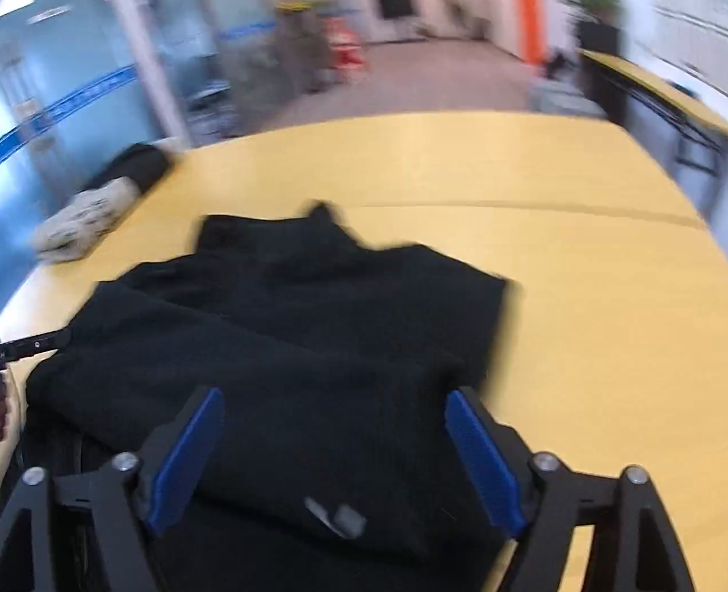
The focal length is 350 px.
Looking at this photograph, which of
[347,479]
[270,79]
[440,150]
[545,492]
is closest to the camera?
[545,492]

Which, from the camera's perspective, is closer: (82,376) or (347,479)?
(347,479)

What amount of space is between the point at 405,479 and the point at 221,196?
576 millimetres

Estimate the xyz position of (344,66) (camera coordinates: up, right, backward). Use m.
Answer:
(3.061, -0.202, -3.955)

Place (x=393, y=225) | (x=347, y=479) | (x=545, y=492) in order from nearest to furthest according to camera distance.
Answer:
(x=545, y=492)
(x=347, y=479)
(x=393, y=225)

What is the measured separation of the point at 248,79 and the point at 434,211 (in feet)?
12.362

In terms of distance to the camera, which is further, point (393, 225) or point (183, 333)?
point (393, 225)

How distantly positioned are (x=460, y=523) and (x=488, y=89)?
3617 mm

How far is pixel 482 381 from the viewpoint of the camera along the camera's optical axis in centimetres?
24.3

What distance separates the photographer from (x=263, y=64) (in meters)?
3.283

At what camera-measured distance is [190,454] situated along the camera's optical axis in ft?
0.267

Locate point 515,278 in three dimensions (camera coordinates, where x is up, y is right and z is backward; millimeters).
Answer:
(17, 152, -329)

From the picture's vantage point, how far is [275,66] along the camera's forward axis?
345.2cm

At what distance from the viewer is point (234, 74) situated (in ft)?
9.616

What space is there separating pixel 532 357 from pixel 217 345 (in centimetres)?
26.4

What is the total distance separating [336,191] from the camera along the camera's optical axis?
0.508 m

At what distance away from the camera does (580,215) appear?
37.4cm

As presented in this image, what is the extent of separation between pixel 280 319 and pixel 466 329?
0.156 m

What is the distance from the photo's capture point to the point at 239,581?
0.530 feet

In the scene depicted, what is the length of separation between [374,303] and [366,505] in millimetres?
161

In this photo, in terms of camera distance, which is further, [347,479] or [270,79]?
[270,79]

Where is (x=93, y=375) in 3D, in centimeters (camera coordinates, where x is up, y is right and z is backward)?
(-7.7, -25.8, -25.7)

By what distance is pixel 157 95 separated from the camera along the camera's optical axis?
1.941 meters
